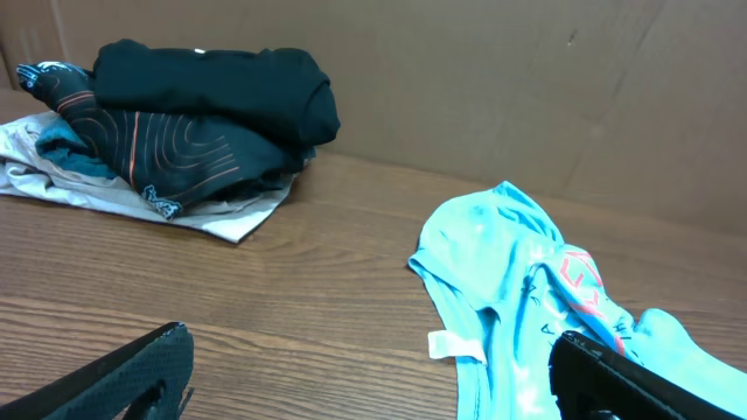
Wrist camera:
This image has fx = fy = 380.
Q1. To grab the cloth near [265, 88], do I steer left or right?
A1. left

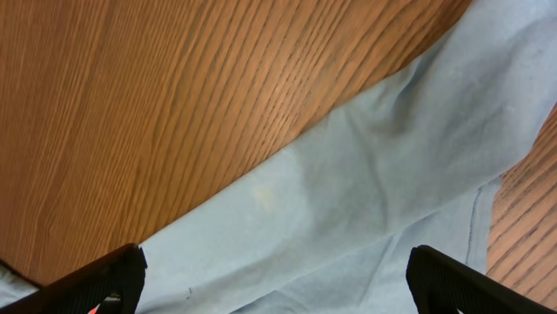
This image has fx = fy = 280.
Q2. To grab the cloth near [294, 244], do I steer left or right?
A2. right

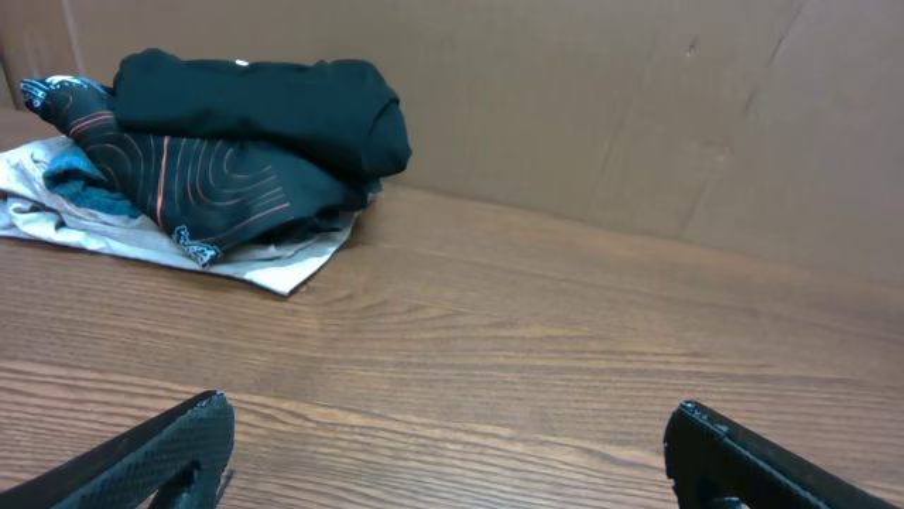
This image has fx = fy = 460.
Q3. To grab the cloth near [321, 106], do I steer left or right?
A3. left

